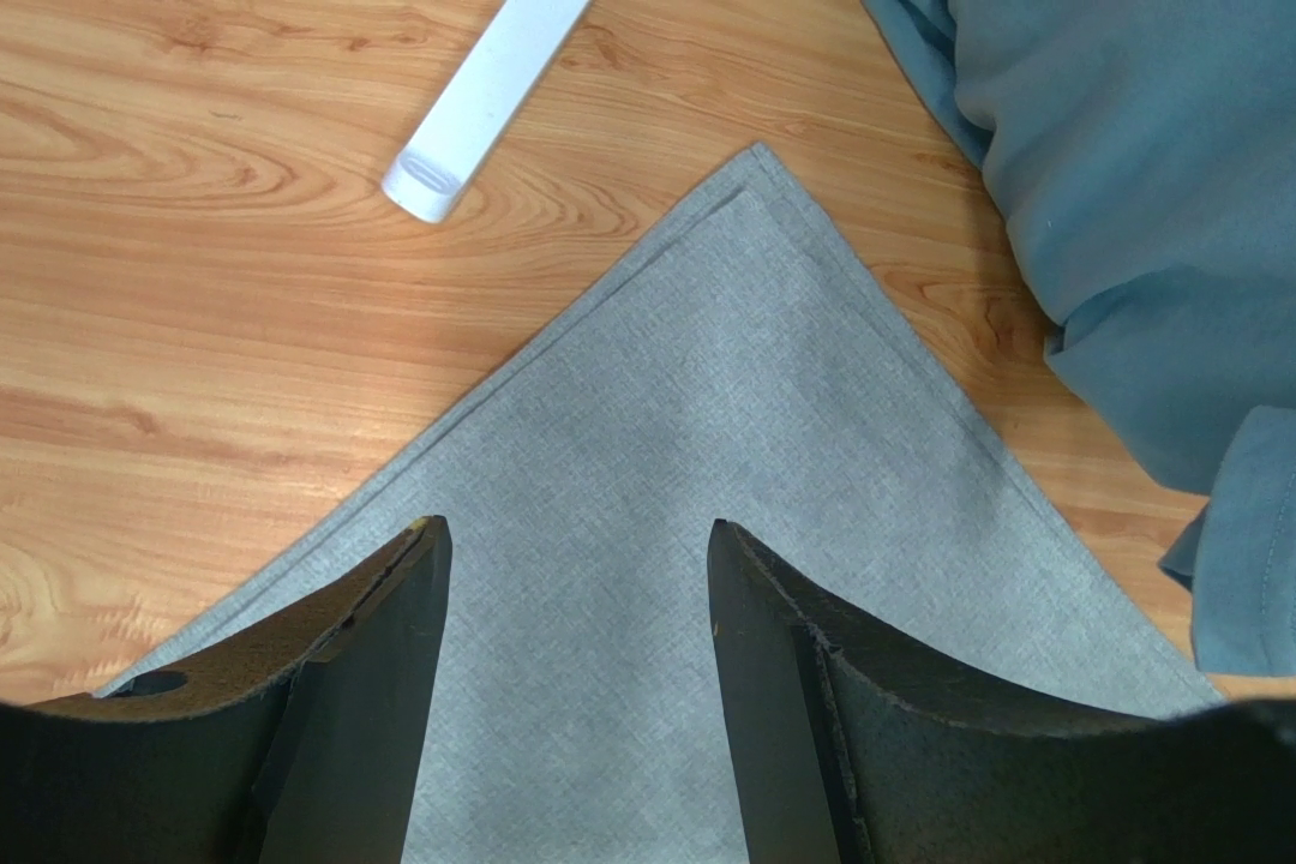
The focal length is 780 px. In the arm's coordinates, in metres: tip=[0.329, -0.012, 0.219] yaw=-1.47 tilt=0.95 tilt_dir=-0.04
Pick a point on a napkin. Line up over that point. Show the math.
Napkin: at (706, 415)
Going straight down, the gripper lands at: (492, 509)
Offset right in the picture ≈ 0.102 m
Offset up in the picture ≈ 0.045 m
Picture right, in the arm's axes = (cos(yaw), sin(yaw)) = (cos(-1.47), sin(-1.47)) = (0.101, -0.995)
Picture up, in the arm's axes = (-sin(yaw), cos(yaw)) = (0.995, 0.101)
Move = offset right · picture right + offset up · picture up = 0.102 · (0.101, -0.995) + 0.045 · (0.995, 0.101) = (0.055, -0.097) m
New position = tip + move = (0.329, -0.012) + (0.055, -0.097) = (0.384, -0.109) m
Length of the move = √(0.055² + (-0.097)²) = 0.112 m
Lined up before moving (within 0.02 m)? 0.112 ≥ 0.02, so no
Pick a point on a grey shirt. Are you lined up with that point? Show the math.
Grey shirt: at (1173, 217)
Going straight down, the gripper lands at: (492, 509)
Offset right in the picture ≈ 0.230 m
Offset up in the picture ≈ 0.108 m
Picture right, in the arm's axes = (cos(yaw), sin(yaw)) = (cos(-1.47), sin(-1.47)) = (0.101, -0.995)
Picture up, in the arm's axes = (-sin(yaw), cos(yaw)) = (0.995, 0.101)
Move = offset right · picture right + offset up · picture up = 0.230 · (0.101, -0.995) + 0.108 · (0.995, 0.101) = (0.131, -0.218) m
New position = tip + move = (0.329, -0.012) + (0.131, -0.218) = (0.460, -0.230) m
Length of the move = √(0.131² + (-0.218)²) = 0.254 m
Lined up (within 0.02 m)? 0.254 ≥ 0.02, so no
